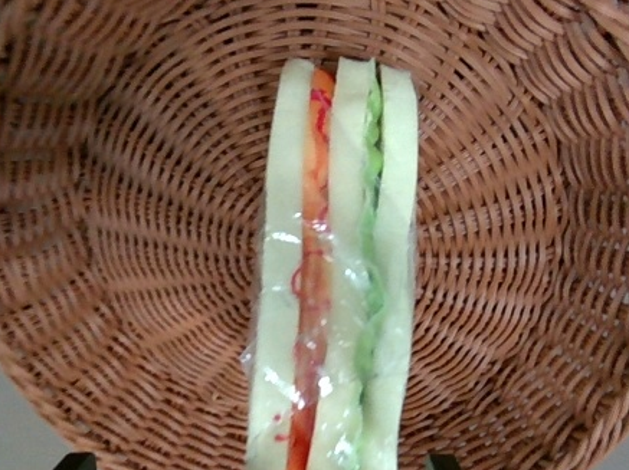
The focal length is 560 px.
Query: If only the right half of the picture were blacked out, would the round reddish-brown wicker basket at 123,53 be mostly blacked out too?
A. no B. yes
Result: A
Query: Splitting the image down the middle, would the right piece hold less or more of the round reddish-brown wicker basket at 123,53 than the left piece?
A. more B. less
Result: B
